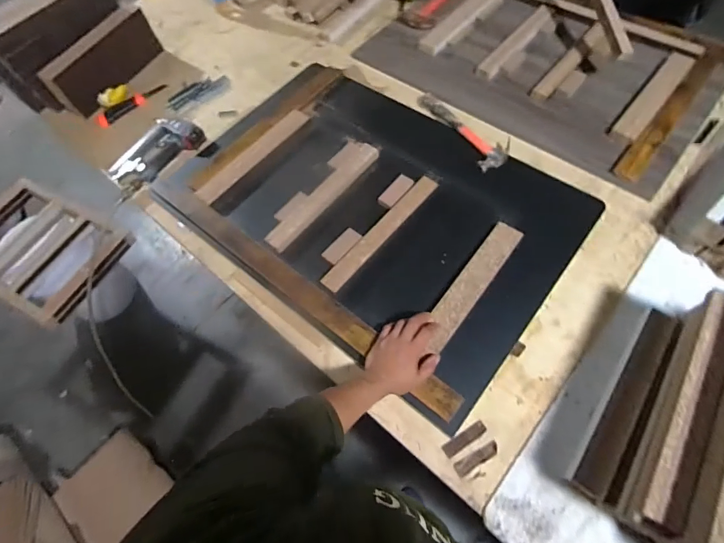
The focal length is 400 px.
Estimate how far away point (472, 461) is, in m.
0.60
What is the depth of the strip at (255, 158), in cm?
89.4
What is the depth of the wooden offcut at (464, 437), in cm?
61.6
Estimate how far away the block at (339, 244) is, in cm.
76.4
